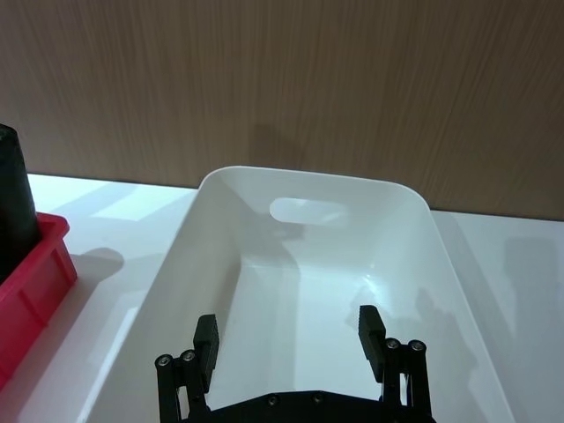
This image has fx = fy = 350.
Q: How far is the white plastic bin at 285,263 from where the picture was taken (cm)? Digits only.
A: 37.6
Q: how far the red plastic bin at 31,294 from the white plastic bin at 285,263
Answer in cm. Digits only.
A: 23.1
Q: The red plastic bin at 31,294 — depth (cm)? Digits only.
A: 28.3
